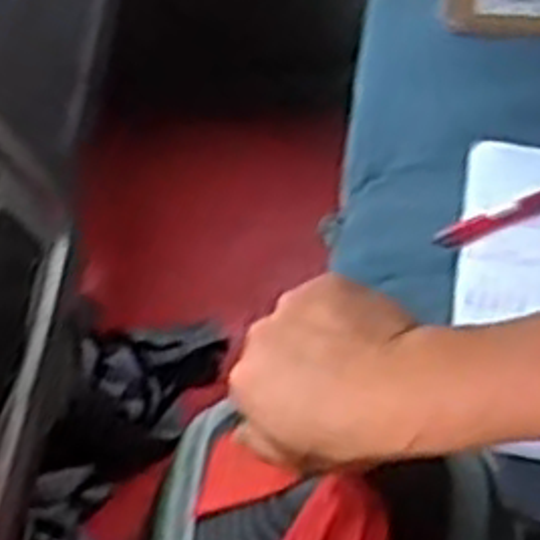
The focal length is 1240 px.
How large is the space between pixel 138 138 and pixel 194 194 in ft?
0.303

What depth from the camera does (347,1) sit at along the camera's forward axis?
1.448 meters

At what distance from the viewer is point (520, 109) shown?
966mm

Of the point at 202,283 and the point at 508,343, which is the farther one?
the point at 202,283

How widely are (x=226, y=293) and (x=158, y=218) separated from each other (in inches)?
4.62

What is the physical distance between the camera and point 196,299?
143.9 cm

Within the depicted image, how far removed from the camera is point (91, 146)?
1440 mm

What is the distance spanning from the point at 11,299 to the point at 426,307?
0.276m

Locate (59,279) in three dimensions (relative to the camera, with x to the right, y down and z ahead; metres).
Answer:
(-0.145, 0.005, 0.887)

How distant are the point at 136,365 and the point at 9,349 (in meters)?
0.511

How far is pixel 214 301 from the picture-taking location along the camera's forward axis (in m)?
1.437

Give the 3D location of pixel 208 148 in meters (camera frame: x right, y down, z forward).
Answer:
(-0.071, -0.143, 1.458)

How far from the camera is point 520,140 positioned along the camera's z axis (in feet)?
3.120

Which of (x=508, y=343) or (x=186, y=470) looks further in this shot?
(x=186, y=470)

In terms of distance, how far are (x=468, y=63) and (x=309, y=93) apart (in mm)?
466

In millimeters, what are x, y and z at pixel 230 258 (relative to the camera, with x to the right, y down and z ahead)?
(-44, -13, 1436)

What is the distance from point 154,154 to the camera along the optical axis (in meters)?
1.455

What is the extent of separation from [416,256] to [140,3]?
25.51 inches

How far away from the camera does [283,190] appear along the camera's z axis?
56.51 inches

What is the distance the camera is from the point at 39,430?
2.809 ft

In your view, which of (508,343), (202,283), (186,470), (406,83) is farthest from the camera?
(202,283)

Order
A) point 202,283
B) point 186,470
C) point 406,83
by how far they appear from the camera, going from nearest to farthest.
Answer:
point 186,470, point 406,83, point 202,283
